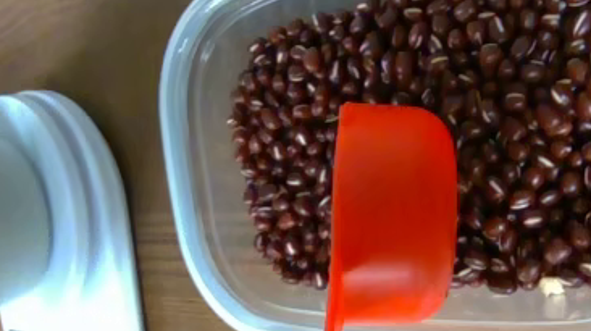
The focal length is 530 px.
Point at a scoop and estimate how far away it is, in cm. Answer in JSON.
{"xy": [396, 176], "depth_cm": 11.5}
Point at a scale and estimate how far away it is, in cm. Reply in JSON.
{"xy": [73, 322], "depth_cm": 33.2}
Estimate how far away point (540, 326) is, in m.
0.128
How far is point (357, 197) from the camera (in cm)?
11.3
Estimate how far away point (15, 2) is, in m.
0.372
